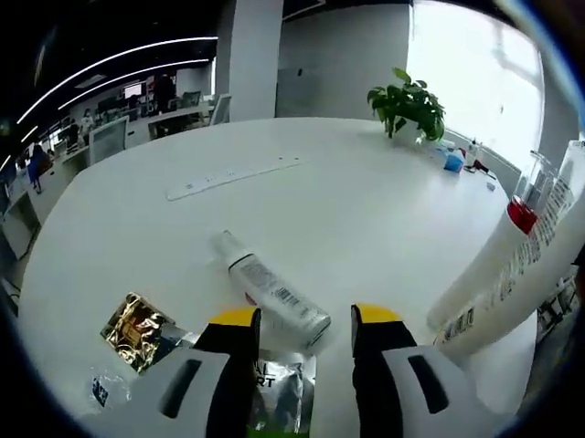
Check if the surface at (184, 126) is closer to camera than the surface at (219, 172). Answer: No.
Check if the surface at (315, 340) is closer to camera than the surface at (178, 252). Answer: Yes.
Check if the surface at (238, 160) is closer to camera than the surface at (310, 57). Answer: Yes.
